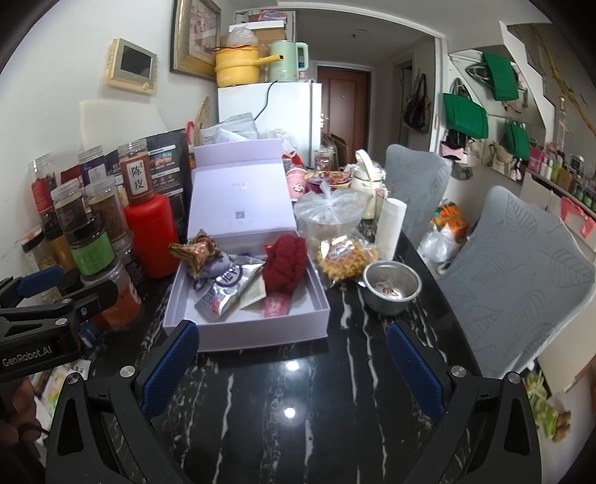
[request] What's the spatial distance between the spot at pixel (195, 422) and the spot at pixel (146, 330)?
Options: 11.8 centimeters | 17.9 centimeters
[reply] 17.9 centimeters
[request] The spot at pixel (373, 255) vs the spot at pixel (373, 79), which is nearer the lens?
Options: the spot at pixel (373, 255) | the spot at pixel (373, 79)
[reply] the spot at pixel (373, 255)
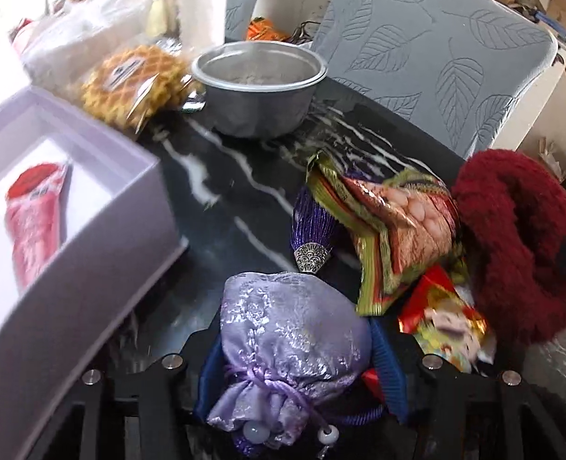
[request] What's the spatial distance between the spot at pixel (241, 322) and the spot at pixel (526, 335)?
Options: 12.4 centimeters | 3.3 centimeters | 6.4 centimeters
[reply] 12.4 centimeters
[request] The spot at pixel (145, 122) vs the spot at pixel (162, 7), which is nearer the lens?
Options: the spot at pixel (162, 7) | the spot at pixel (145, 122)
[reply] the spot at pixel (145, 122)
